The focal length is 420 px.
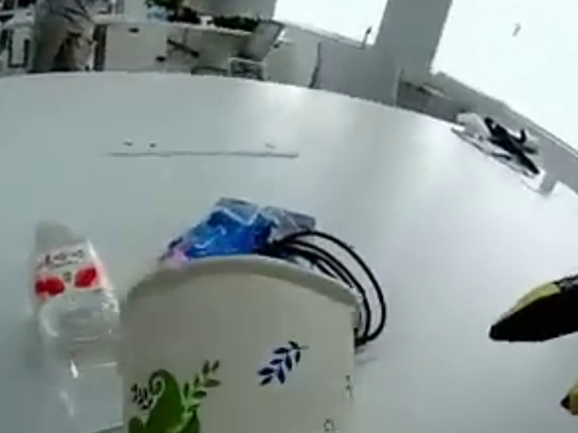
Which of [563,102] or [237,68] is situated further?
[237,68]

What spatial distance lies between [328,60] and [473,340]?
163.9cm

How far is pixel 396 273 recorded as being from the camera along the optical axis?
0.444 metres

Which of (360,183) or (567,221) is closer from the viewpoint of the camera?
(360,183)

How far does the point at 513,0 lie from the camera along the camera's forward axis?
7.292 ft

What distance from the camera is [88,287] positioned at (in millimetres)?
224

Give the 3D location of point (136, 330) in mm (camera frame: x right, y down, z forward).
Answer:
(-37, 27, 94)

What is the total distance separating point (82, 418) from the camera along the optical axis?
7.92 inches

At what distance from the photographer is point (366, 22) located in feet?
11.233

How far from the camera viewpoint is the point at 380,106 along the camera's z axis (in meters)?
1.407

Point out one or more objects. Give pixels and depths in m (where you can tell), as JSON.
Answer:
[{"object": "clear water bottle", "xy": [68, 300]}, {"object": "thin strip", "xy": [185, 153], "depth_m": 0.581}, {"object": "white paper cup", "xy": [239, 432], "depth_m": 0.077}, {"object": "coiled black cable", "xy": [338, 263]}, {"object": "blue packet", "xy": [235, 229], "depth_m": 0.378}]

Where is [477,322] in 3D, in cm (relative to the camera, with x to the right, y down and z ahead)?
(20.5, 10.3, 40.8)

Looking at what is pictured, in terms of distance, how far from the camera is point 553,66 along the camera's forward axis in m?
2.083

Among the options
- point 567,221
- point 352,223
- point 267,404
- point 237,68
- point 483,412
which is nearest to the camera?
point 267,404

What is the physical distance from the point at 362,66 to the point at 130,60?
1955 mm

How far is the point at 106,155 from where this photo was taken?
51.9 centimetres

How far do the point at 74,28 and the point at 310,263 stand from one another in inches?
108.34

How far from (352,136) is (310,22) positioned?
362.3 cm
